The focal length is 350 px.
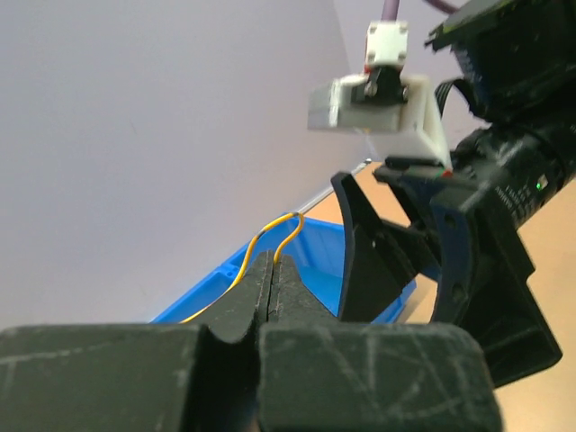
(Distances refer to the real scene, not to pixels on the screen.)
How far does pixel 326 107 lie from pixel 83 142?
0.508 m

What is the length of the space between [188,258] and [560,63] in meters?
0.644

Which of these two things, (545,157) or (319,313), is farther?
(545,157)

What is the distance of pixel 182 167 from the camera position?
0.656 meters

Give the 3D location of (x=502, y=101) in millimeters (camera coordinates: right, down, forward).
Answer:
(115, -65, 190)

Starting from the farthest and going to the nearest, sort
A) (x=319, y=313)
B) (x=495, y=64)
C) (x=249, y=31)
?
(x=249, y=31), (x=495, y=64), (x=319, y=313)

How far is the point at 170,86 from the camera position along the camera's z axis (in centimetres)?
61.3

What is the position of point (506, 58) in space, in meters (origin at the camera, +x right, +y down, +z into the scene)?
(0.109, -0.083, 0.177)

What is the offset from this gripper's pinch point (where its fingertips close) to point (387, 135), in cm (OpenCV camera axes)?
(5.9, -6.3, 4.3)

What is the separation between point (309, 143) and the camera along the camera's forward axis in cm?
83.5

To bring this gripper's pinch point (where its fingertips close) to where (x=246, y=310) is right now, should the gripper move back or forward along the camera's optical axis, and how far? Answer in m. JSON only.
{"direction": "back", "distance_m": 0.064}

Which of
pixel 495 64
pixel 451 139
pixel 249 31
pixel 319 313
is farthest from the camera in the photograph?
pixel 451 139

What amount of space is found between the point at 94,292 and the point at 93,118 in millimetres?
290

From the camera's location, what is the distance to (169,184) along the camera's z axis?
2.123ft

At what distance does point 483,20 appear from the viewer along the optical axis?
16.9 cm

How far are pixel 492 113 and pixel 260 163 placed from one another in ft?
1.953

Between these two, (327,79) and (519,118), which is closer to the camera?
(519,118)

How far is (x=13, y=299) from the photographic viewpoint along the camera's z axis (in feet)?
1.742

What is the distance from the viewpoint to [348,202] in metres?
0.238

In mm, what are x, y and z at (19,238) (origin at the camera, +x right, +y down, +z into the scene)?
(-406, 27, 521)

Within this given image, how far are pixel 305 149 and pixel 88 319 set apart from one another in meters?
0.561

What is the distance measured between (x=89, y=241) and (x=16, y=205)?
0.371ft

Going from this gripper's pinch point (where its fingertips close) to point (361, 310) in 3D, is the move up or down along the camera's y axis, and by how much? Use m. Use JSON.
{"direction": "down", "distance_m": 0.048}

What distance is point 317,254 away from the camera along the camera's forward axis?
601mm

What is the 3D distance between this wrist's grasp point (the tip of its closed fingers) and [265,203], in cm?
64.5

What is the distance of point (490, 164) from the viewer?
192 mm

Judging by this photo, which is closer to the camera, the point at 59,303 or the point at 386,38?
the point at 386,38
